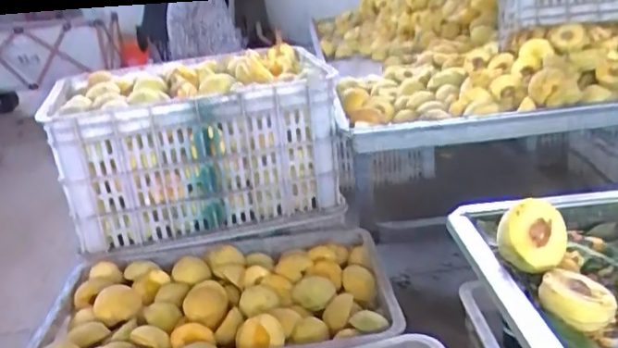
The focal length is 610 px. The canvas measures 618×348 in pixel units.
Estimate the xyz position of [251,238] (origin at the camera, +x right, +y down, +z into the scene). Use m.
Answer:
(-0.109, 0.121, 1.140)

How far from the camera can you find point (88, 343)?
869mm

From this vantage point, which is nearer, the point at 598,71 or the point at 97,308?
the point at 97,308

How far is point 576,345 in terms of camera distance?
52.3cm

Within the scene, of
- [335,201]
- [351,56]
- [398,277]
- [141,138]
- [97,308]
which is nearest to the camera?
[97,308]

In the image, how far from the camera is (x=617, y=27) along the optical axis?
4.428 feet

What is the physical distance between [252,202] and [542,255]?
2.151ft

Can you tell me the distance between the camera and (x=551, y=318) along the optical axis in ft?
1.758

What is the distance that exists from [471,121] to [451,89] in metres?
0.163

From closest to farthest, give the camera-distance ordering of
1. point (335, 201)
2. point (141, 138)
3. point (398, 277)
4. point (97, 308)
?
point (97, 308), point (141, 138), point (335, 201), point (398, 277)

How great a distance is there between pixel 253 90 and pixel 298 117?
0.315ft

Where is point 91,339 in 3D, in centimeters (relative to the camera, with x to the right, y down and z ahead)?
(-31.7, 24.0, 88.1)

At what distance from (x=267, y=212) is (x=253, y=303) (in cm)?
29.0

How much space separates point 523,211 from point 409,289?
0.862 meters

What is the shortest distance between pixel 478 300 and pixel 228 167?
511mm

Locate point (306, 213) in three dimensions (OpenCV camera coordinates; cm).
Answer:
(-0.5, 7.7, 119.3)

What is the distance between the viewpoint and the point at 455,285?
139.9 centimetres

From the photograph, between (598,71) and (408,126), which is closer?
(408,126)

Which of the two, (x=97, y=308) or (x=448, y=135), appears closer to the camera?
(x=97, y=308)

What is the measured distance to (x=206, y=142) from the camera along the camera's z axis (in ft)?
3.593

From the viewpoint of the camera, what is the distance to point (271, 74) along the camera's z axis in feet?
3.925

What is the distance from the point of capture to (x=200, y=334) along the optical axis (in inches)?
34.10

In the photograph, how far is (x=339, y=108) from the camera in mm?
1275
